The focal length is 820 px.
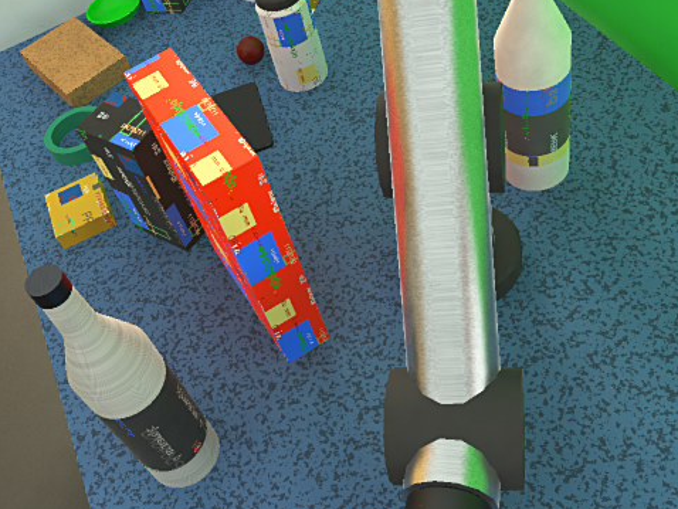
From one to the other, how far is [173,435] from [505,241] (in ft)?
1.301

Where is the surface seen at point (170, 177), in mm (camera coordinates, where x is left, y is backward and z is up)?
(193, -939, 88)

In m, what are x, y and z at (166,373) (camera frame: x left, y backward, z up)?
(0.153, -0.718, -0.105)

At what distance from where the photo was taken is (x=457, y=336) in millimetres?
650

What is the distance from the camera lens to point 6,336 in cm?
203.5

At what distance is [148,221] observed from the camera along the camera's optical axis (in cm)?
101.1

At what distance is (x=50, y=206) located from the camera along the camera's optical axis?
3.535 feet

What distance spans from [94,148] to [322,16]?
47.8 cm

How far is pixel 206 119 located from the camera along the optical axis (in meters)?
0.715

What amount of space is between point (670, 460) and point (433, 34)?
0.427 meters

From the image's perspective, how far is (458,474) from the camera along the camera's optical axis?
24.70 inches

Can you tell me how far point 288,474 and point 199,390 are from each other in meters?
0.148

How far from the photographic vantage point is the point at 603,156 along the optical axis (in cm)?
96.6

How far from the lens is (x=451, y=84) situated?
633mm

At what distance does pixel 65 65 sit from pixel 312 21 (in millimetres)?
424

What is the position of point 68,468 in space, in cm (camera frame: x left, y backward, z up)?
(58.9, -175.8, -46.7)

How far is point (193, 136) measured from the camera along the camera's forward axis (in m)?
0.704
